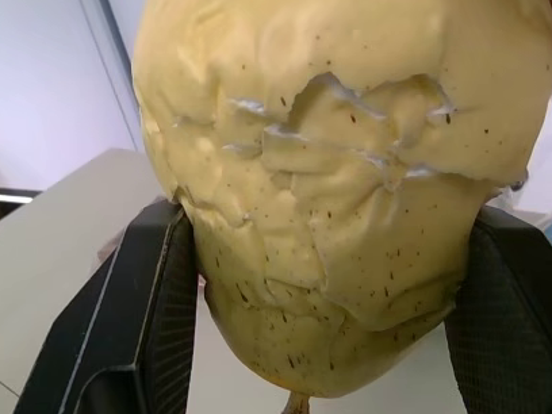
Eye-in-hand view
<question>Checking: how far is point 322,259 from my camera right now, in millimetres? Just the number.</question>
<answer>71</answer>
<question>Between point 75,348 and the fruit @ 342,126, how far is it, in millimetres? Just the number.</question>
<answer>41</answer>
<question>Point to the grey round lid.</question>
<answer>Not in the image.</answer>
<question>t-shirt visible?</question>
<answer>No.</answer>
